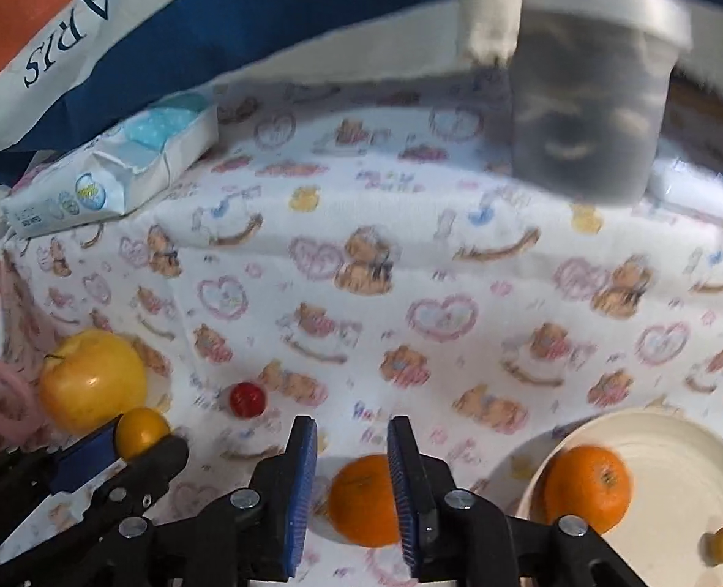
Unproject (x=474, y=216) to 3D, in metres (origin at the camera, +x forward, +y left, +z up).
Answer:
(0.158, -0.050, 0.034)

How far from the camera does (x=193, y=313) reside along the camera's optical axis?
0.234 m

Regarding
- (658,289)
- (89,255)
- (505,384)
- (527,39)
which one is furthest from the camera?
(89,255)

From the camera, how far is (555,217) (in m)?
0.149

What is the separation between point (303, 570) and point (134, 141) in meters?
0.270

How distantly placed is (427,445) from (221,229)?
0.176 metres

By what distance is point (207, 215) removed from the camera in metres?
0.191

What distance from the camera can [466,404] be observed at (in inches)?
8.66

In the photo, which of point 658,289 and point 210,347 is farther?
point 210,347

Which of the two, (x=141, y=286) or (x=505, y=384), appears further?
(x=141, y=286)

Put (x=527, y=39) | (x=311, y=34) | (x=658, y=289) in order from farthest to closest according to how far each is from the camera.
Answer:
(x=311, y=34)
(x=658, y=289)
(x=527, y=39)

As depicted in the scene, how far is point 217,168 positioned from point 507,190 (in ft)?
0.626

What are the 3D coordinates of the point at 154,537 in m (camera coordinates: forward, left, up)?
(0.059, 0.045, -0.051)

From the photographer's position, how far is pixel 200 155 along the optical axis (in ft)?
0.849

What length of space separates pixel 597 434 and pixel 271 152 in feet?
0.930

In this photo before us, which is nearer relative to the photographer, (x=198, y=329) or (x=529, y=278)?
(x=529, y=278)

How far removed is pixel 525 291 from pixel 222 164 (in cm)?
21.7

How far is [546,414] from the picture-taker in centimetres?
20.8

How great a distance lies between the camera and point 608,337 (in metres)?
0.171

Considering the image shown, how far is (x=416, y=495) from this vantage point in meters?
0.075

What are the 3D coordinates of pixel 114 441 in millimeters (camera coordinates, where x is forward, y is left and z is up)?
(135, 114, -65)

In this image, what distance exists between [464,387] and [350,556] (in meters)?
0.118

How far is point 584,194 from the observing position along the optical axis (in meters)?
0.149
